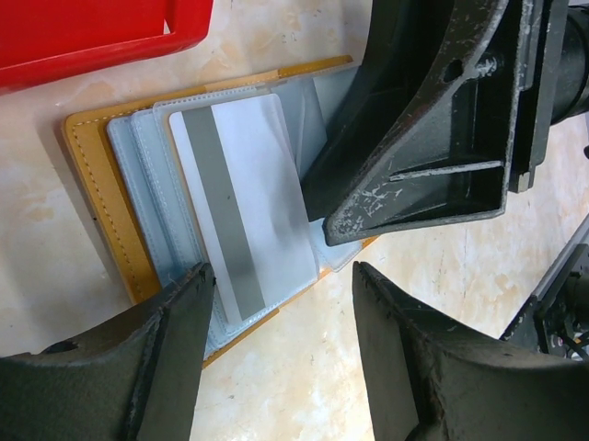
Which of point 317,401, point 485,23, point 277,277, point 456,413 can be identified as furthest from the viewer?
point 317,401

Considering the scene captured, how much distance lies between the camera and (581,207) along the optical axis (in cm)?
56.1

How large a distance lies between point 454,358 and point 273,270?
112 mm

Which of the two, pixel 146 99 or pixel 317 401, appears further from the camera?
pixel 317 401

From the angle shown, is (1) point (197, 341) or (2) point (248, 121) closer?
(1) point (197, 341)

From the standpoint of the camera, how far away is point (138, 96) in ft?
0.477

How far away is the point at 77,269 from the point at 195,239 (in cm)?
4.1

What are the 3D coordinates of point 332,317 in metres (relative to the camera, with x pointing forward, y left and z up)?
(0.212, -0.020, -0.051)

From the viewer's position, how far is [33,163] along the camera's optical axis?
0.399ft

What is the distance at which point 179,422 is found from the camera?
0.100m

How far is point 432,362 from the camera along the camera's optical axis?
0.072m

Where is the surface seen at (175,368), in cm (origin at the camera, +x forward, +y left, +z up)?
(9.5, 2.9, -3.6)

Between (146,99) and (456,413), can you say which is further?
(146,99)

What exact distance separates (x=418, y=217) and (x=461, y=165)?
0.089 ft

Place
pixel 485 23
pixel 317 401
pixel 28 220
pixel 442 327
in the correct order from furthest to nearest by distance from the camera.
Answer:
pixel 317 401
pixel 485 23
pixel 28 220
pixel 442 327

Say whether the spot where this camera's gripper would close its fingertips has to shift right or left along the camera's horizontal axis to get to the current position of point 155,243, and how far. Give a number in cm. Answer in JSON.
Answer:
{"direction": "left", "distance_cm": 4.4}

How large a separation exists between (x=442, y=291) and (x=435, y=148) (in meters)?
0.156

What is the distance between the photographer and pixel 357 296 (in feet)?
0.449

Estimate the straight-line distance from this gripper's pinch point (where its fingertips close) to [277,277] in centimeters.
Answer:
2.4

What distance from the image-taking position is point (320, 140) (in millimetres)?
193

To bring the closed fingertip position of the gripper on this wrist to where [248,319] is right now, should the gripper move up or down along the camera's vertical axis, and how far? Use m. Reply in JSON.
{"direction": "down", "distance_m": 0.021}

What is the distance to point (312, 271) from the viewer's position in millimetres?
186

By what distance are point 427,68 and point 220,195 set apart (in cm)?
11.3

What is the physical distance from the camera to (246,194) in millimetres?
162

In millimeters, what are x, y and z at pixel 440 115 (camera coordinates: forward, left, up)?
(162, -59, 42)

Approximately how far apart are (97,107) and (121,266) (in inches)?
2.21

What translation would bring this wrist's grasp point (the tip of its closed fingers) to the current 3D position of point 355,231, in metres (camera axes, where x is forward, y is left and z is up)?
(0.015, -0.030, 0.015)
